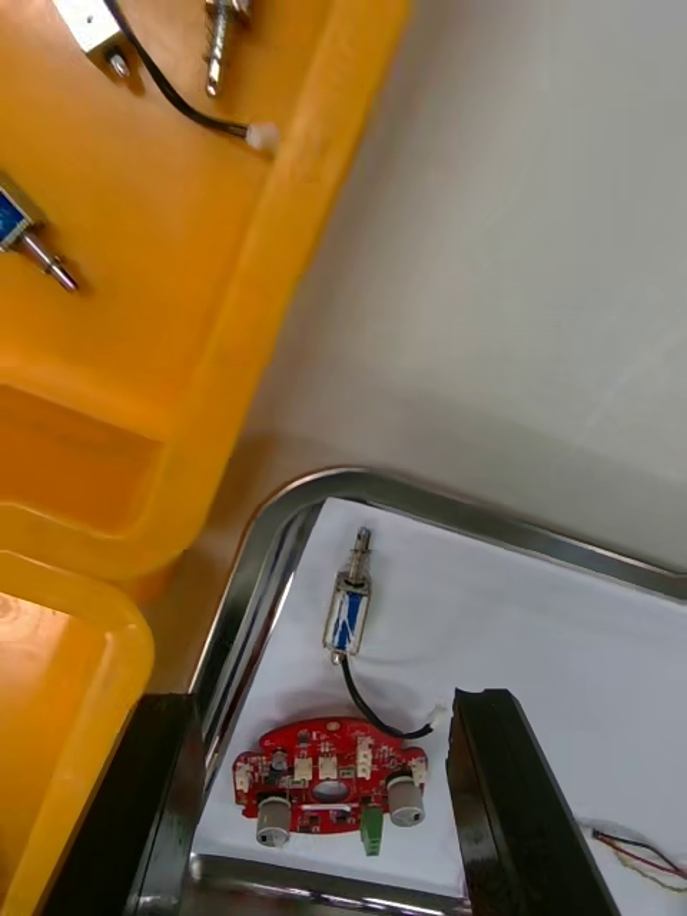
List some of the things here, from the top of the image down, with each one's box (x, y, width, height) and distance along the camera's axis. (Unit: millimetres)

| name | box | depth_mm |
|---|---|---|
| yellow plastic bin | [0, 0, 408, 583] | 212 |
| small metal solenoid | [53, 0, 77, 79] | 159 |
| silver metal tray | [190, 469, 497, 447] | 213 |
| white paper sheet | [195, 500, 492, 416] | 264 |
| small metal solenoid | [323, 527, 48, 137] | 230 |
| yellow plastic bin | [0, 552, 153, 364] | 244 |
| thin wire cable | [341, 656, 93, 84] | 249 |
| red circuit board | [233, 717, 194, 117] | 253 |
| thin wire cable | [593, 829, 94, 50] | 299 |
| thin wire cable | [613, 847, 74, 46] | 307 |

